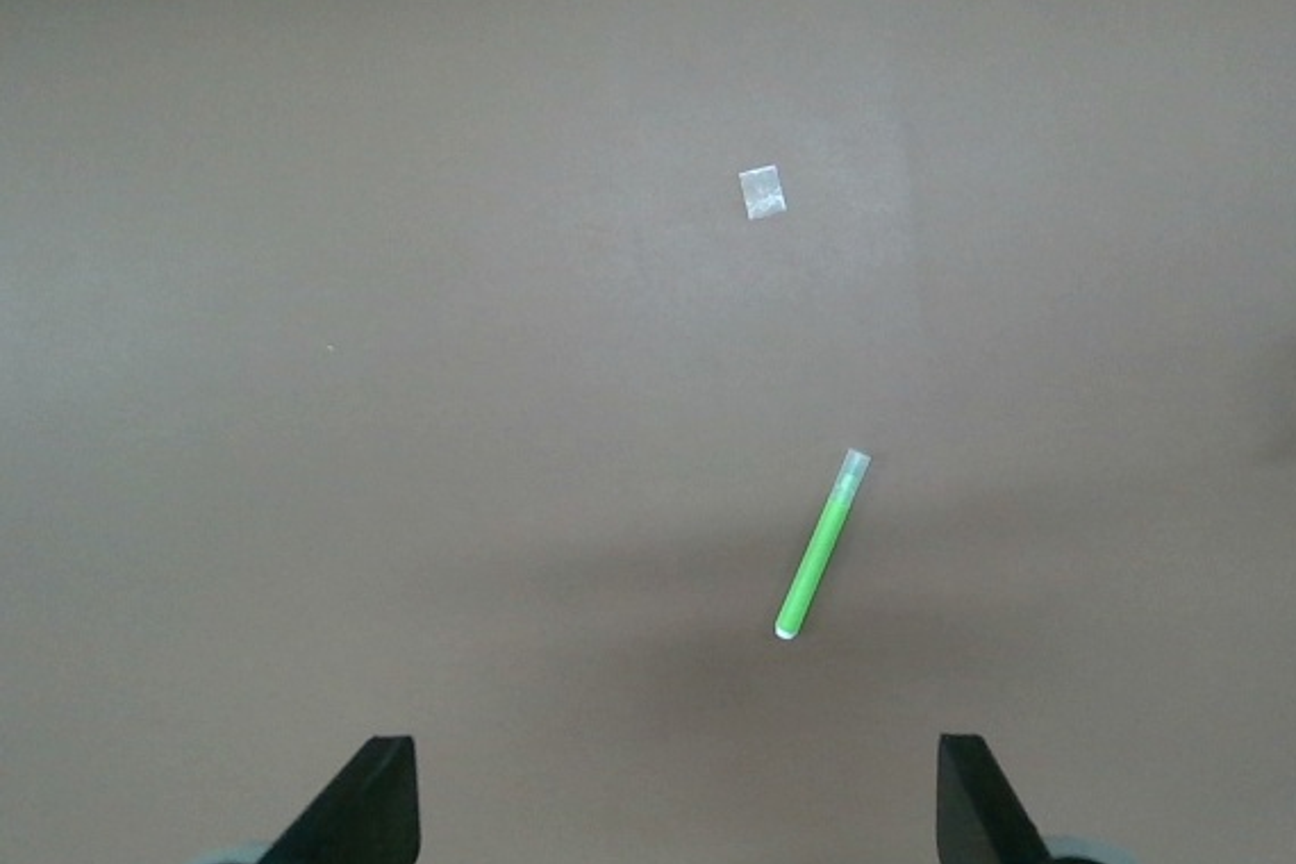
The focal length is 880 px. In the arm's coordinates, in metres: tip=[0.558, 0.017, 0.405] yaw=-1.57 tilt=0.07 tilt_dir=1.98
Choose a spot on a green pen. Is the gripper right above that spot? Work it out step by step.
Green pen: at (856, 462)
Spot straight below the gripper: (760, 442)
Error right in the picture ~ 0.062 m
Error up in the picture ~ -0.013 m
Picture right, in the arm's axes = (cos(yaw), sin(yaw)) = (cos(-1.57), sin(-1.57)) = (0.001, -1.000)
Picture up, in the arm's axes = (-sin(yaw), cos(yaw)) = (1.000, 0.001)
Move = error right * picture right + error up * picture up = 0.062 * (0.001, -1.000) + (-0.013) * (1.000, 0.001) = (-0.013, -0.062) m
Goal = tip + move = (0.558, 0.017) + (-0.013, -0.062) = (0.545, -0.045) m
Length of the move = sqrt((-0.013)**2 + (-0.062)**2) = 0.063 m
Lined up (within 0.02 m)? 0.063 >= 0.02, so no
